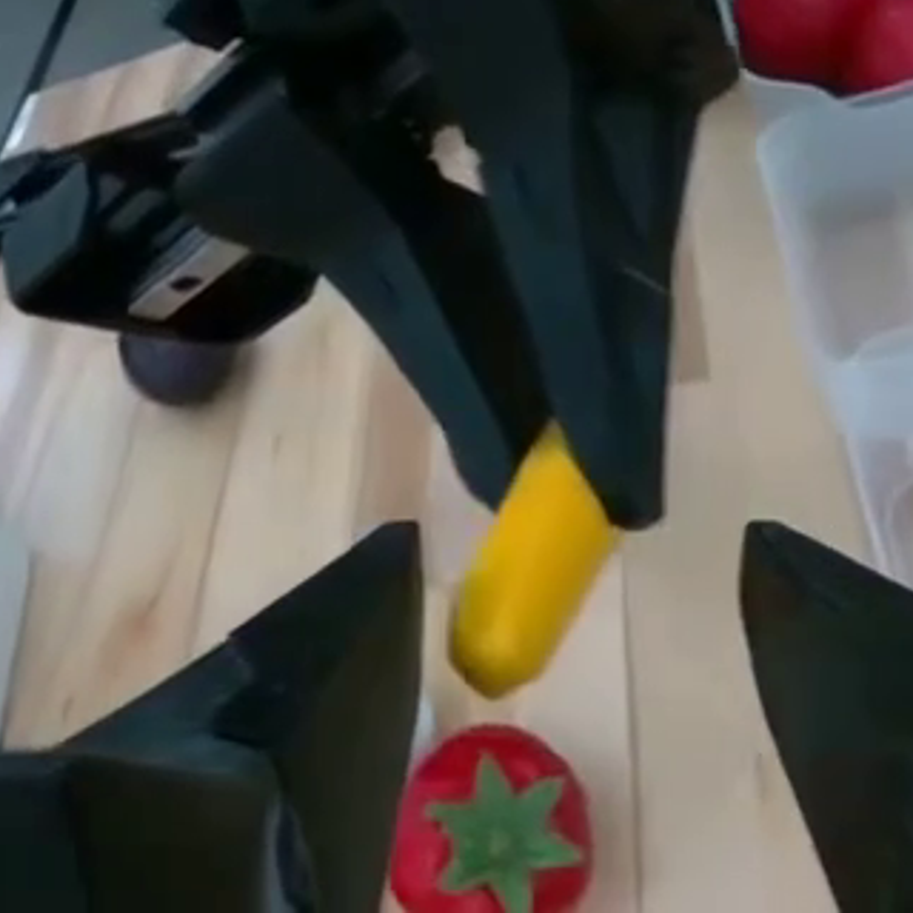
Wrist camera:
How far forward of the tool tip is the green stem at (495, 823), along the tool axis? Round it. ~12 cm.
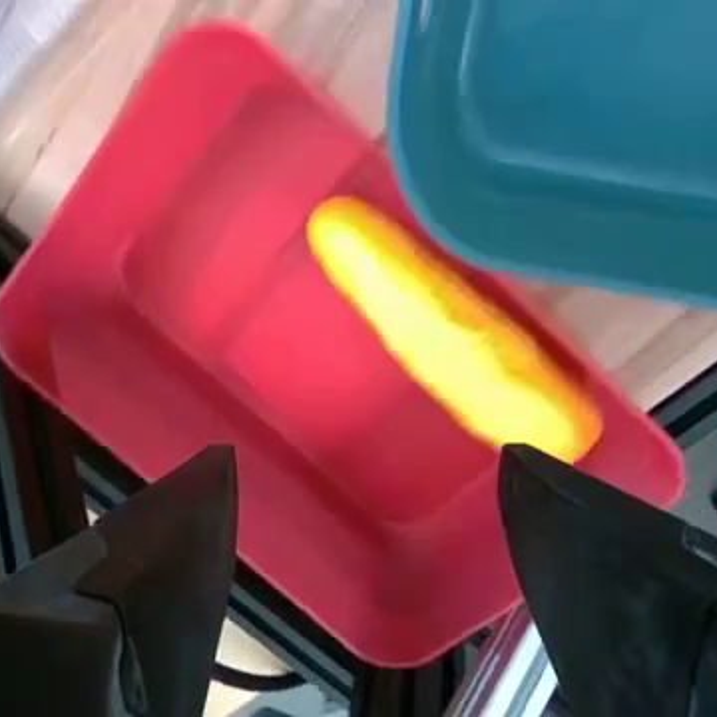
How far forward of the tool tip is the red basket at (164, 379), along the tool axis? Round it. ~15 cm.
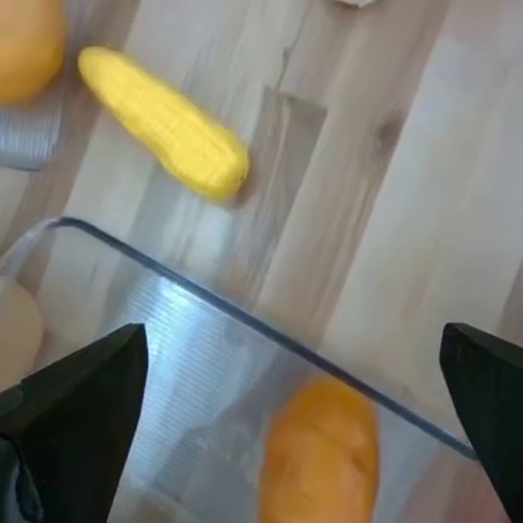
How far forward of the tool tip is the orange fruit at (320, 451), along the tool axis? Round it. ~7 cm.
